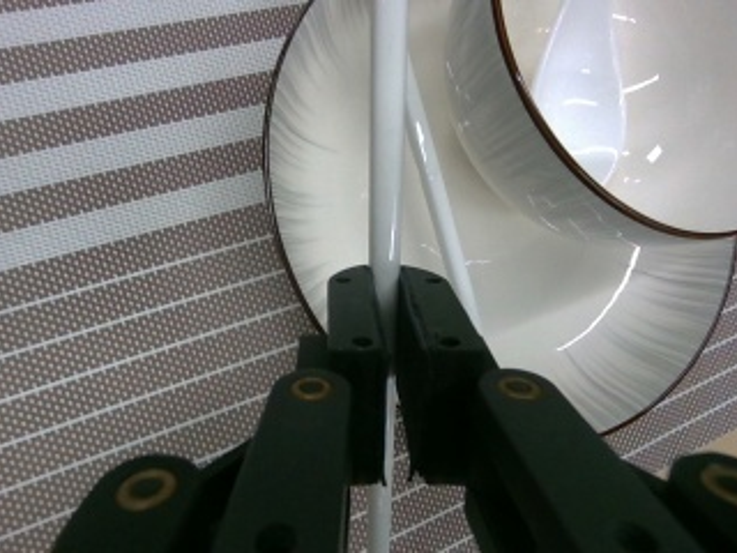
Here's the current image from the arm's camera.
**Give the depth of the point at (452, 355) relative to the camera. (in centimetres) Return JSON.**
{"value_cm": 7.6}

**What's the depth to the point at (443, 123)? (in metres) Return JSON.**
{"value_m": 0.188}

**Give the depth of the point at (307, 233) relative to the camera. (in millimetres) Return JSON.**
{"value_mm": 160}

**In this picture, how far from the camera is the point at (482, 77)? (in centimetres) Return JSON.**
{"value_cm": 13.0}

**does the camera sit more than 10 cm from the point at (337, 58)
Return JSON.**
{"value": true}

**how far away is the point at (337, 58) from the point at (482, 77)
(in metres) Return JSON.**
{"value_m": 0.061}

